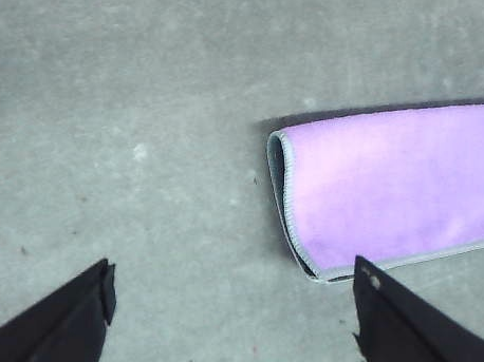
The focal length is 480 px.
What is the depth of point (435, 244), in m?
0.37
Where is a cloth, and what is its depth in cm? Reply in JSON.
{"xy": [399, 186], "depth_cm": 35.5}
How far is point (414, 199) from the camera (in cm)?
36.1
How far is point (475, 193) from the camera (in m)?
0.38
